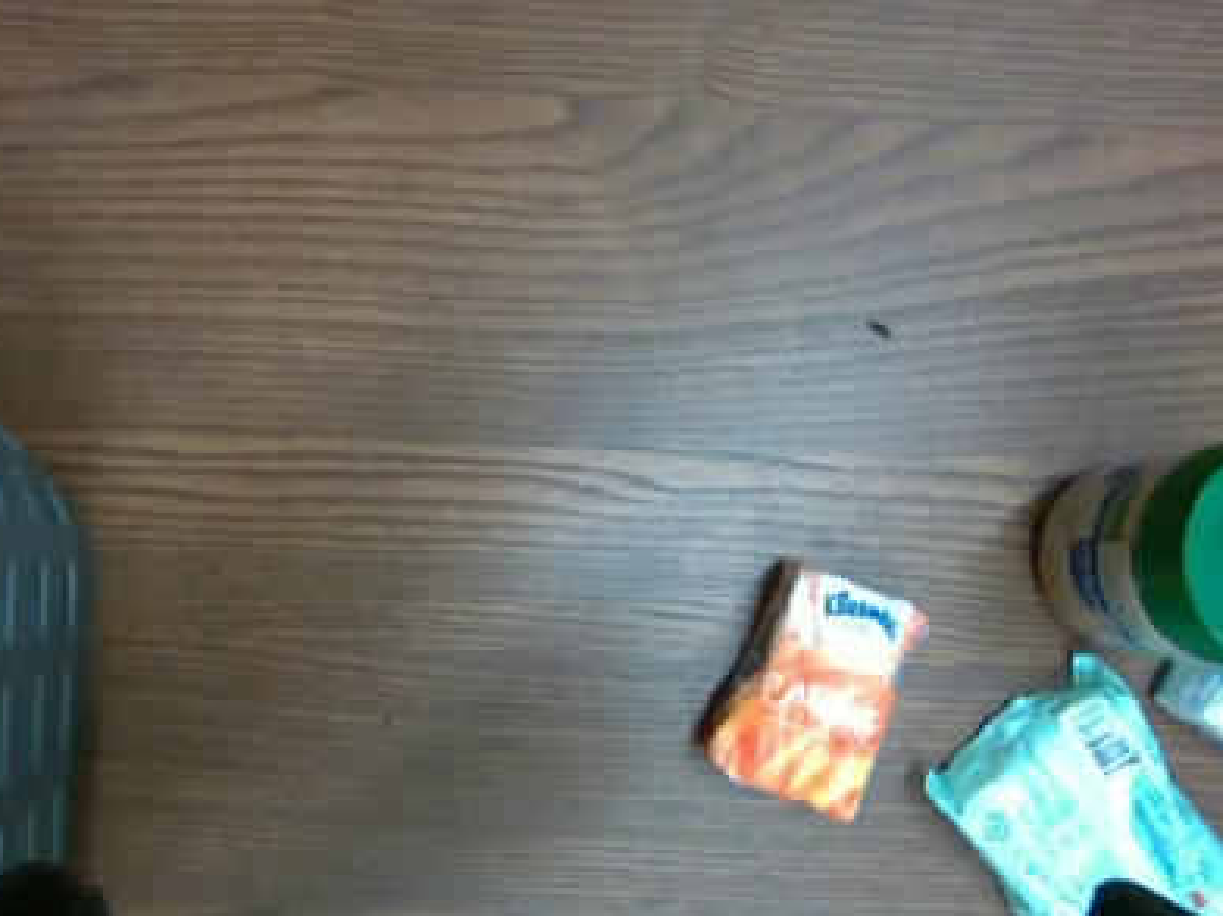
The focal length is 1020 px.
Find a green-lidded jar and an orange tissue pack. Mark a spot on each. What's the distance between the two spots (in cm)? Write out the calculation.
Green-lidded jar: at (1221, 551), depth ≈ 27.7 cm
Orange tissue pack: at (811, 692), depth ≈ 32.6 cm
Offset across the image ≈ 11.1 cm
Depth offset = 32.6 - 27.7 = 4.9 cm
Straight-line distance = sqrt(offset across the image^2 + depth offset^2) = sqrt(11.1^2 + 4.9^2) = 12.1 cm
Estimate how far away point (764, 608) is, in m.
0.357
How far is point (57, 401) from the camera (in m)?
0.347
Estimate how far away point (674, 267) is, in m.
0.355
